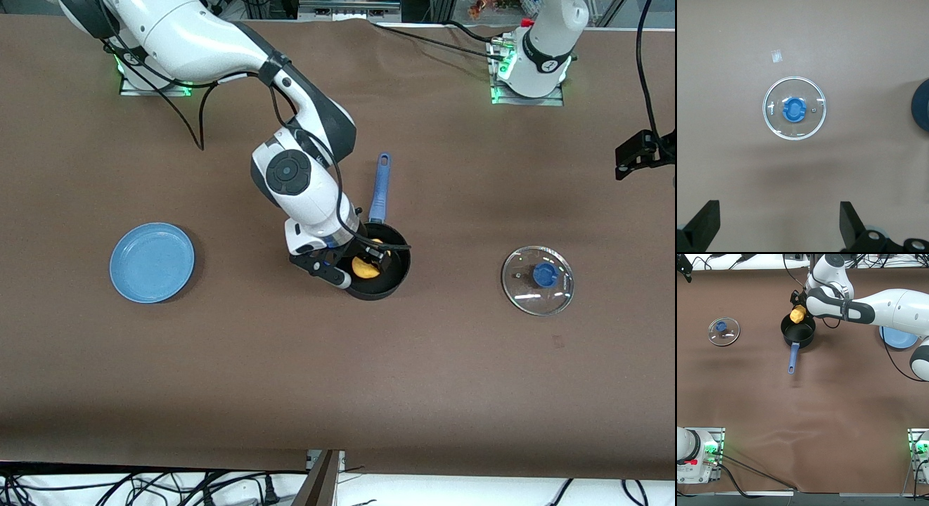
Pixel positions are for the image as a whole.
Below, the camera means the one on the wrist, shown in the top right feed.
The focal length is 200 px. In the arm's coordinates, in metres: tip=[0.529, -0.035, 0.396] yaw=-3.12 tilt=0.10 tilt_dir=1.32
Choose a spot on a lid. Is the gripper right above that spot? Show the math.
Lid: pixel (794, 108)
Where the gripper would land: (793, 124)
Gap right in the image ~ 0.005 m
Gap up in the image ~ 0.047 m
Image right, in the arm's axes = (cos(yaw), sin(yaw)) = (cos(-3.12), sin(-3.12)) = (-1.000, -0.022)
Image up, in the arm's axes = (-sin(yaw), cos(yaw)) = (0.022, -1.000)
Move = gap right * image right + gap up * image up = 0.005 * (-1.000, -0.022) + 0.047 * (0.022, -1.000) = (-0.004, -0.047) m
Target = tip + move = (0.529, -0.035) + (-0.004, -0.047) = (0.525, -0.082) m
Length of the move = sqrt((-0.004)**2 + (-0.047)**2) = 0.047 m
Lined up (within 0.02 m)? 0.047 >= 0.02, so no
